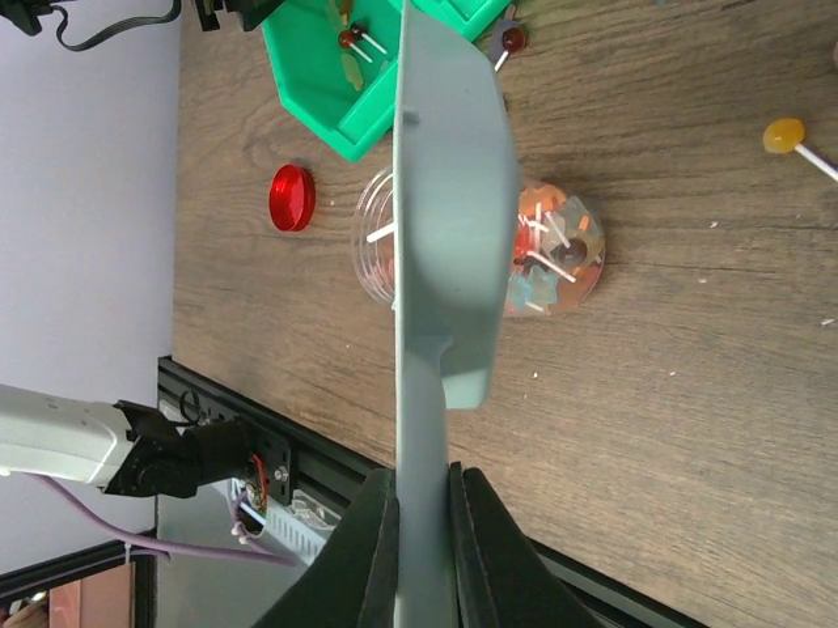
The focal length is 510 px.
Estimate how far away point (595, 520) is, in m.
0.29
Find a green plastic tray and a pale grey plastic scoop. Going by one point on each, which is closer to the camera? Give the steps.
Green plastic tray: at (347, 118), depth ~ 37.1 cm
Pale grey plastic scoop: at (455, 166), depth ~ 9.3 cm
Depths: 9.3 < 37.1
Closer: pale grey plastic scoop
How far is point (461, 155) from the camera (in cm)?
9.4
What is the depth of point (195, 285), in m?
0.68
